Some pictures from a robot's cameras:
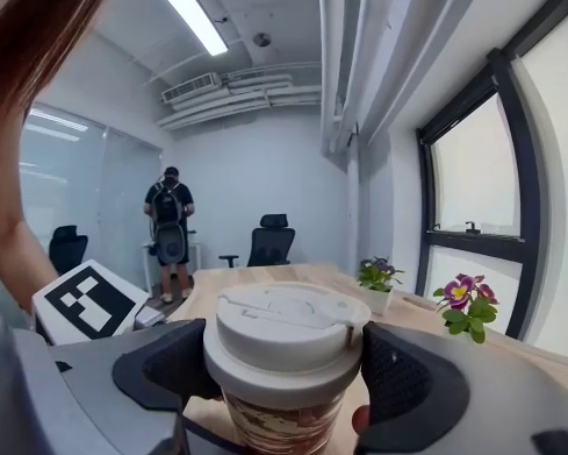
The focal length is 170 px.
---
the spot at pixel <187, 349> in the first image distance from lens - 6 centimetres.
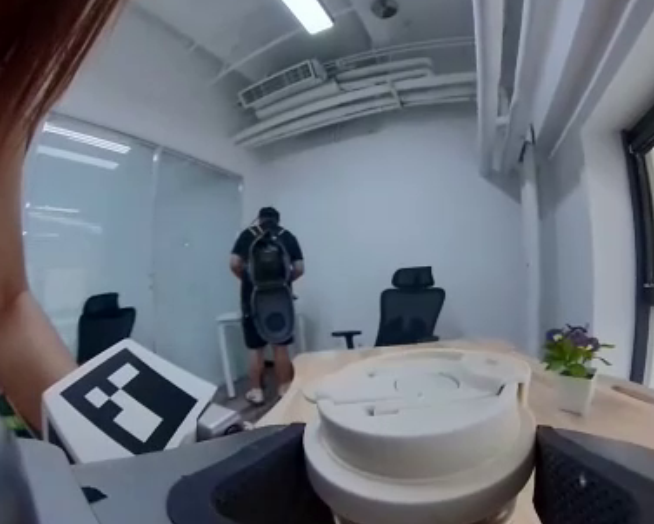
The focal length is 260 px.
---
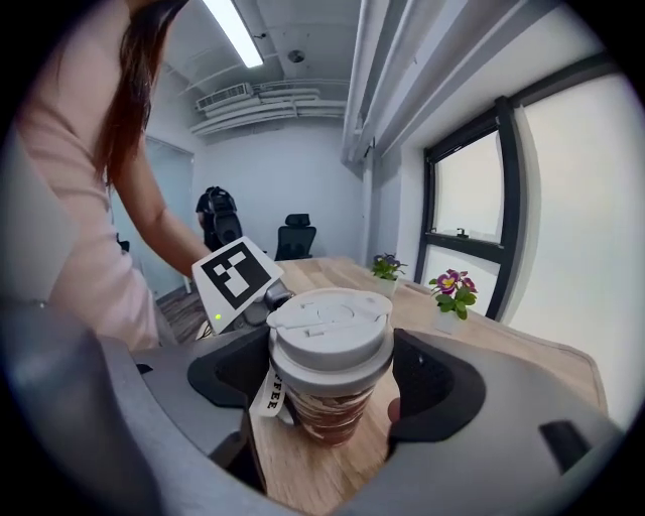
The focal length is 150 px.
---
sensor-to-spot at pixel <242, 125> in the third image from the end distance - 266 centimetres.
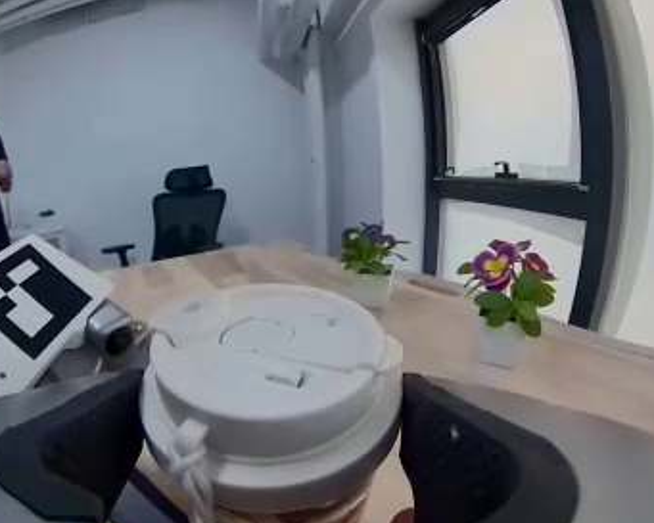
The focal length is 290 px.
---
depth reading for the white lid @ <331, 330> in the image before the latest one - 7 centimetres.
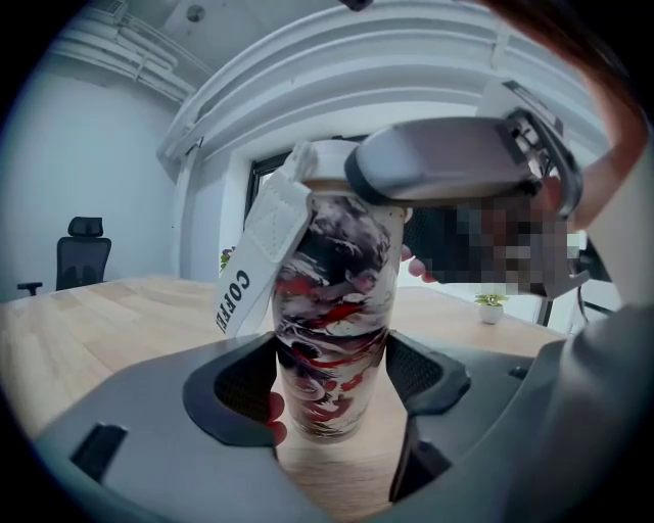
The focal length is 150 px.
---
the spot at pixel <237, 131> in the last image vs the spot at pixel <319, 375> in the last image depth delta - 103 centimetres.
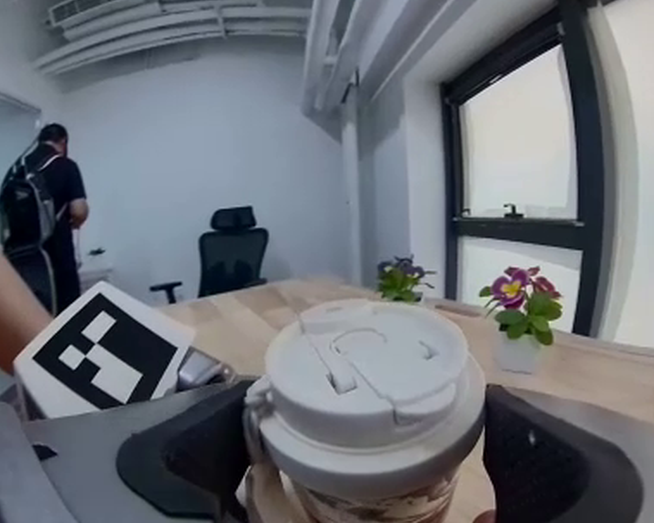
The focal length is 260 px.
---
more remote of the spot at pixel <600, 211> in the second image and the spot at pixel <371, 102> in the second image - The spot at pixel <371, 102> in the second image.
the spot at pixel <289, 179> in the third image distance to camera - 232 centimetres.
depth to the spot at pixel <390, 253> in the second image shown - 257 centimetres.
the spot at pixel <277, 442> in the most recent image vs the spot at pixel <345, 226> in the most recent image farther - The spot at pixel <345, 226> in the most recent image.
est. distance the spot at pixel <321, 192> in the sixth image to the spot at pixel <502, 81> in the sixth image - 179 centimetres.
